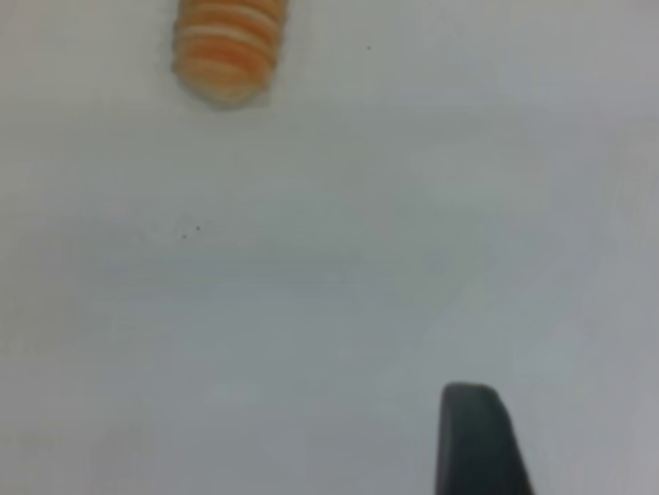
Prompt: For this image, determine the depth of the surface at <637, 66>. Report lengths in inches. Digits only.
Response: 20.5

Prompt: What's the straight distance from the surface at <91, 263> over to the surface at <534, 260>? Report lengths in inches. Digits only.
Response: 9.5

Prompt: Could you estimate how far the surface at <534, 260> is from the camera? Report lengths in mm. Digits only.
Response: 466

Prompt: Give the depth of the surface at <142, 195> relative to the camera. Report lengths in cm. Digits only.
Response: 47.4

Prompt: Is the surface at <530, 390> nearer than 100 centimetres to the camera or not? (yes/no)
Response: Yes

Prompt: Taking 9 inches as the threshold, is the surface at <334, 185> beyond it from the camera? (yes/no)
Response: Yes

